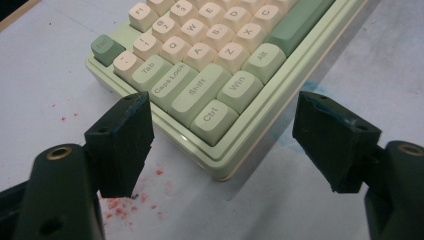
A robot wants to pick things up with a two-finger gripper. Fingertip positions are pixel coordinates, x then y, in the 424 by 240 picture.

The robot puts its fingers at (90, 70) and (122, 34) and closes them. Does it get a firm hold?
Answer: Yes

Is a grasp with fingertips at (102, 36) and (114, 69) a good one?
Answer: No

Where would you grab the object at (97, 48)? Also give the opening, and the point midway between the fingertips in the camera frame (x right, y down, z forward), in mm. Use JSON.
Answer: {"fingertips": [[85, 68], [129, 35]], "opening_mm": 40, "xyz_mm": [-77, -51, 160]}

